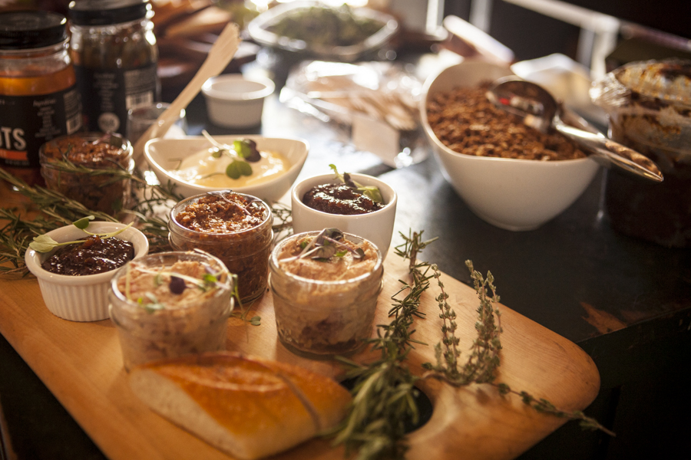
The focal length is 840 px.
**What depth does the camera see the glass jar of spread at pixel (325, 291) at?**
About 567 millimetres

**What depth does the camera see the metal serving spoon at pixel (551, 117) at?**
About 797 millimetres

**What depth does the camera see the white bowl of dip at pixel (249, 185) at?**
About 710 millimetres

